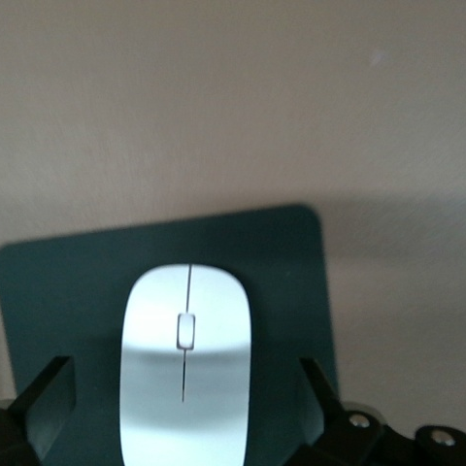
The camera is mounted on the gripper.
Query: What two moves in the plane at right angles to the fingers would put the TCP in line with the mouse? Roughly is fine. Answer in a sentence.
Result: Shift it 0 mm to the left and 6 mm up.
